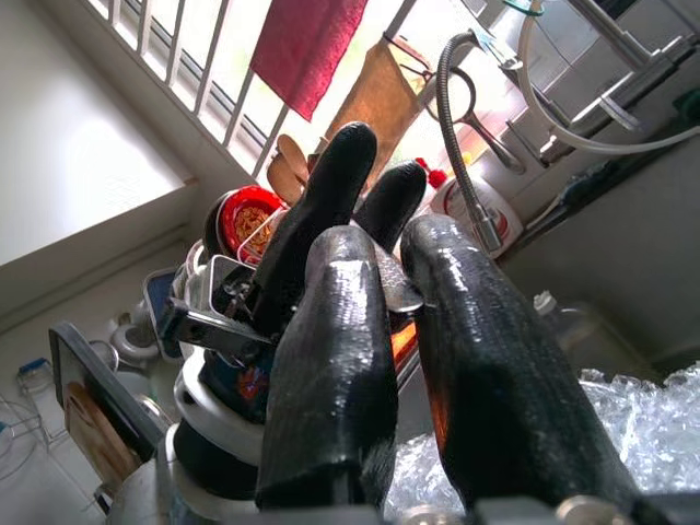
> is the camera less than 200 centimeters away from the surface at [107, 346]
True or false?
True.
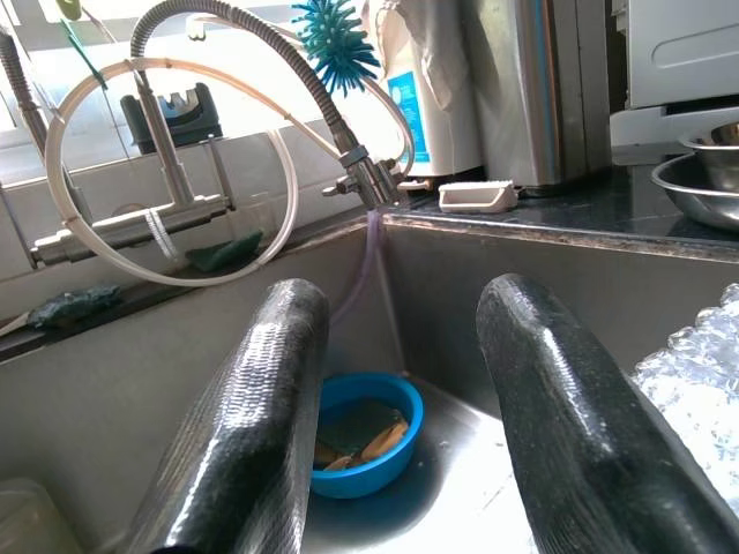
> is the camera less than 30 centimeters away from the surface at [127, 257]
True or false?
False.
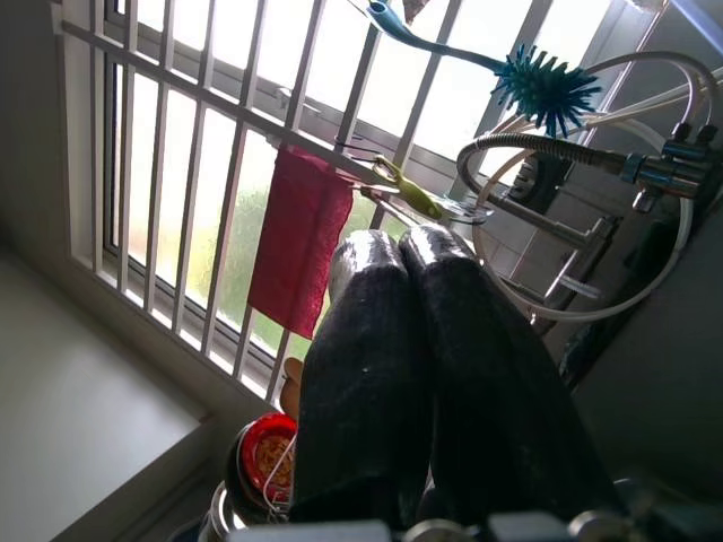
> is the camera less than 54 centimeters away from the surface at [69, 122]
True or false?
False.
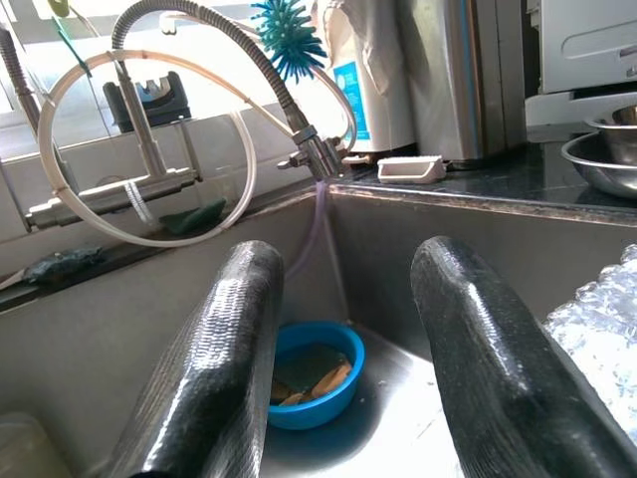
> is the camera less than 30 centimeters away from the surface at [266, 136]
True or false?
False.
